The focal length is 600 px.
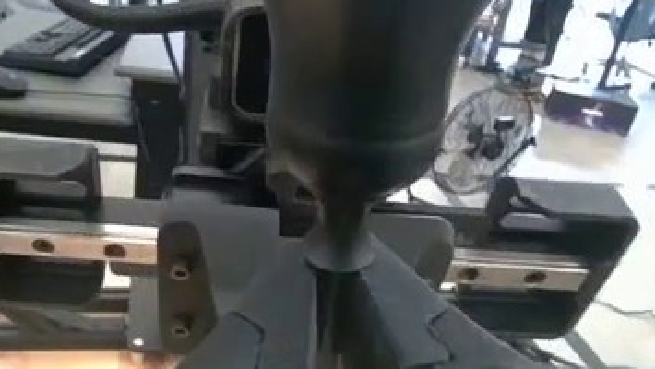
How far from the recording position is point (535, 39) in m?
4.636

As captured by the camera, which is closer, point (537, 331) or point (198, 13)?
point (198, 13)

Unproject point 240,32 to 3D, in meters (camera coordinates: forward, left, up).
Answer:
(0.161, 0.024, 0.042)

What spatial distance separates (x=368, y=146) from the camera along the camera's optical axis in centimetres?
8.9

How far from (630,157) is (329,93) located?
4084 mm

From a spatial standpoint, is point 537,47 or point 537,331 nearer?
point 537,331

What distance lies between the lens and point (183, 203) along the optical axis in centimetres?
15.0

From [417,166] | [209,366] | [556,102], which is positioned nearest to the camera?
[209,366]

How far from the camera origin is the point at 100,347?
569 mm

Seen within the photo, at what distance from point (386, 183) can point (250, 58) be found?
3.44 inches

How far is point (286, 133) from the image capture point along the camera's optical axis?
0.092m

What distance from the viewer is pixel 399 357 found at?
66 mm

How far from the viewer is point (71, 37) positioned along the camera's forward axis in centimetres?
108.2

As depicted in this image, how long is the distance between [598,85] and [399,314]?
15.650ft

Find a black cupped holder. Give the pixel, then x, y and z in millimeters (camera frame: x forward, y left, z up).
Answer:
[369,43], at (81, -5, 19)

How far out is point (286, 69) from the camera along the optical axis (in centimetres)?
8.8

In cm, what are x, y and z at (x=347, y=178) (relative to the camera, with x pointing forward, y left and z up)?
(9.1, -0.3, 0.1)
